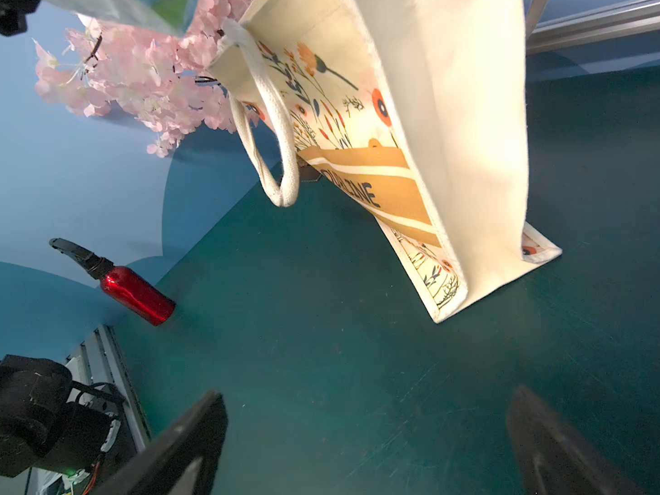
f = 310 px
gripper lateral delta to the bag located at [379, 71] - Right: 0.012 metres.
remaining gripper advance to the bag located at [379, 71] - 0.158 metres.
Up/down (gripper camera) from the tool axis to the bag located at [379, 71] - Up.
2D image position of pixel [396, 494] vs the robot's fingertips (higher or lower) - Lower.
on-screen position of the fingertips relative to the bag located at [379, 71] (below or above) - Below.
